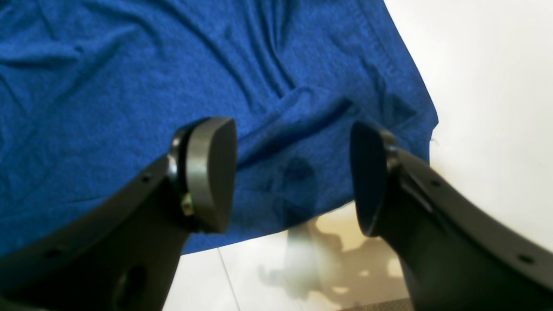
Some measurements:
- Tell me how far into the scene the shirt located at [396, 114] sits, measured from the camera. (in mm) Number only.
= 175
- distance from the spot at pixel [200, 280] to the spot at pixel [320, 287] (mm)? Number only.
= 103
- the depth at the spot at pixel [320, 287] (mm)? Number only.
= 200
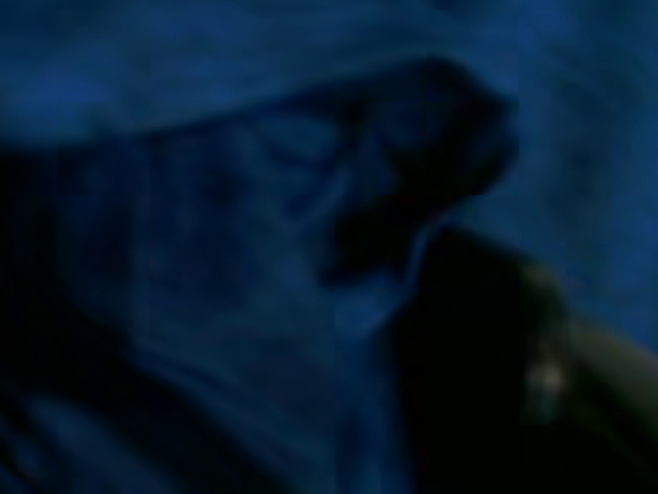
- Tell me how far into the scene the spot at pixel [606, 289] sits, measured from the camera. (in mm) Number only.
= 122
- distance from the spot at pixel [606, 289] to the spot at pixel [556, 166] (mm)? Number only.
= 19
- the depth at the spot at pixel [589, 293] (mm)? Number only.
= 122
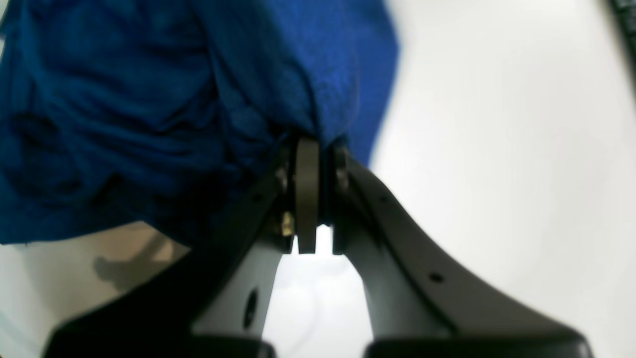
- Tell me how far into the scene the spot at pixel [617, 162] sits, measured from the camera. (in mm) Number only.
= 252
- distance from the spot at pixel [617, 162] to the spot at pixel [448, 73] (mm)? Number only.
= 190
- the depth at the spot at pixel [539, 194] (mm)? Number only.
= 241
